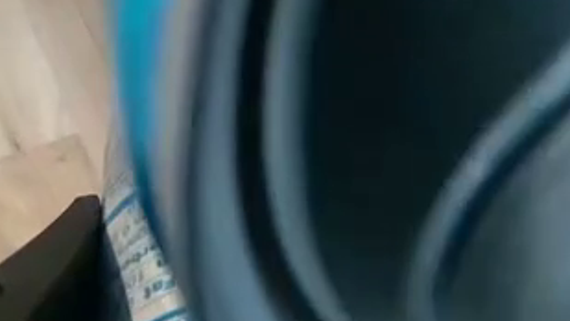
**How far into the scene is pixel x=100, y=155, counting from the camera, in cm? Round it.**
18

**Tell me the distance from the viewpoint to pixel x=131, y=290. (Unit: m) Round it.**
0.08

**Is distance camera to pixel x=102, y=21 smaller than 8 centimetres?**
no

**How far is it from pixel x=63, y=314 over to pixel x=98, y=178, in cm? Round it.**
11

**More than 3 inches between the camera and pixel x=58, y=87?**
yes

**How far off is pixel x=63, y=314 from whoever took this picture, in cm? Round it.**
7

